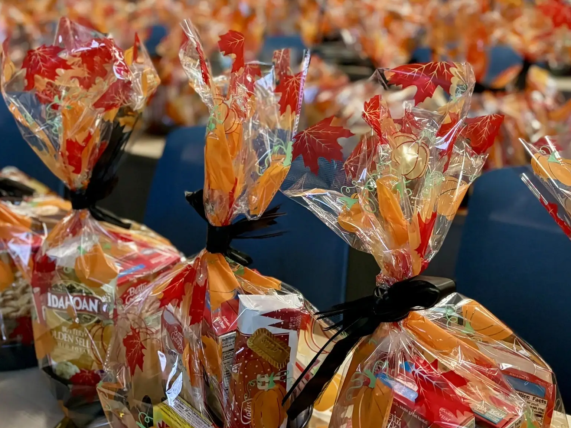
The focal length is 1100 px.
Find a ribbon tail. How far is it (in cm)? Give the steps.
Pixel: (323, 374)
Endpoints: (289, 417), (359, 330)
Apparent span = √((359 − 289)² + (417 − 330)²) = 112 px
Physical span ≈ 10.9 cm
Depth = focal length × physical span ÷ apparent span = 1100 × 10.9 ÷ 112 = 107.1 cm
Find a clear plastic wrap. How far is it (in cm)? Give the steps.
Pixel: (90, 240)
Endpoints: (78, 25), (84, 422)
Apparent span = √((84 − 78)² + (422 − 25)²) = 397 px
Physical span ≈ 46.2 cm
Depth = focal length × physical span ÷ apparent span = 1100 × 46.2 ÷ 397 = 128.0 cm
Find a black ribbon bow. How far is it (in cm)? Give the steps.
Pixel: (365, 326)
Endpoints: (283, 400), (431, 276)
Apparent span = √((431 − 283)² + (400 − 276)²) = 193 px
Physical span ≈ 18.8 cm
Depth = focal length × physical span ÷ apparent span = 1100 × 18.8 ÷ 193 = 107.2 cm
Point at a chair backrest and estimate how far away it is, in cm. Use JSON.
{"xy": [536, 283], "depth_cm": 146.4}
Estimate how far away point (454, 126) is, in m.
1.086
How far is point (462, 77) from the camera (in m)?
1.105
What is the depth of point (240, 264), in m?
1.151
